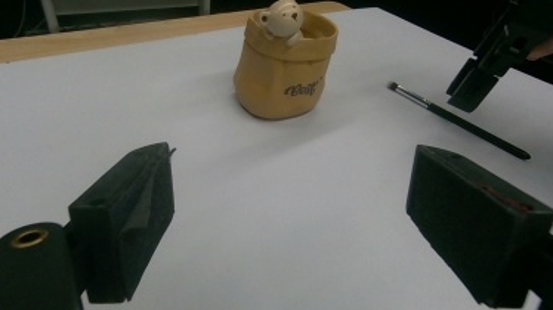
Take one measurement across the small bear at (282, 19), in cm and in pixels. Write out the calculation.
True size ≈ 3.2 cm
Edge pixels: (275, 3), (294, 43)
Apparent size = √((294 - 275)² + (43 - 3)²) = 44 px
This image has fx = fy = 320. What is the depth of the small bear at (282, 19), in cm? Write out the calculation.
Distance = focal length × true size / apparent size = 320 × 3.2 / 44 = 23.3 cm
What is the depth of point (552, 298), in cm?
6.1
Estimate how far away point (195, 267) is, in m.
0.18
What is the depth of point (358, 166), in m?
0.26
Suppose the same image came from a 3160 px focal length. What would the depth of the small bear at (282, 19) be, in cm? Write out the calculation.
Distance = focal length × true size / apparent size = 3160 × 3.2 / 44 = 229.8 cm
